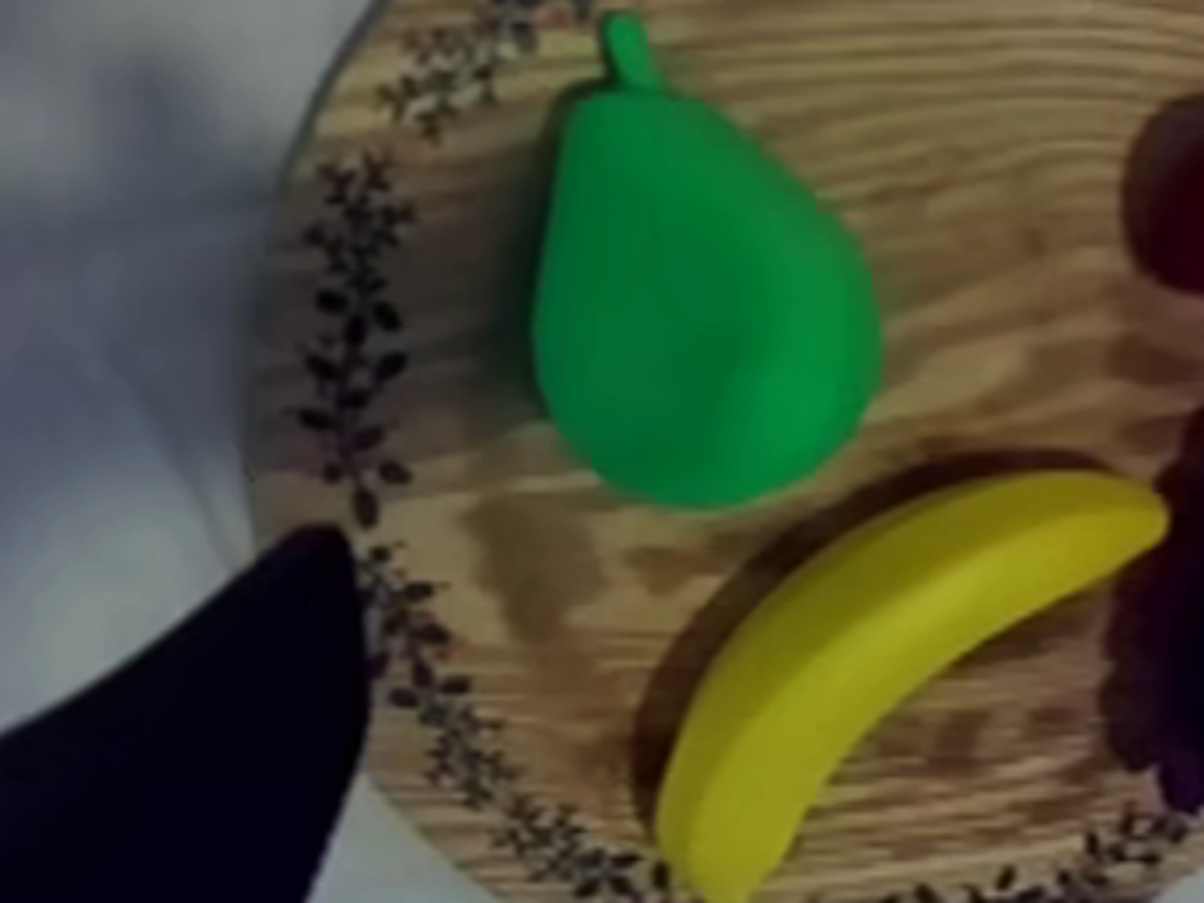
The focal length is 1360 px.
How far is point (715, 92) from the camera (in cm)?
30.0
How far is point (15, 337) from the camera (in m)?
0.283
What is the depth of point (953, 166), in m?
0.318
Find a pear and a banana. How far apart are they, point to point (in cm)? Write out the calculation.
Pear: pixel (687, 302), depth ≈ 26.3 cm
Banana: pixel (901, 673), depth ≈ 30.4 cm
Gap across the image ≈ 9.7 cm
Depth gap = 30.4 - 26.3 = 4.1 cm
Distance = √(gap across the image² + depth gap²) = √(9.7² + 4.1²) = 10.5 cm
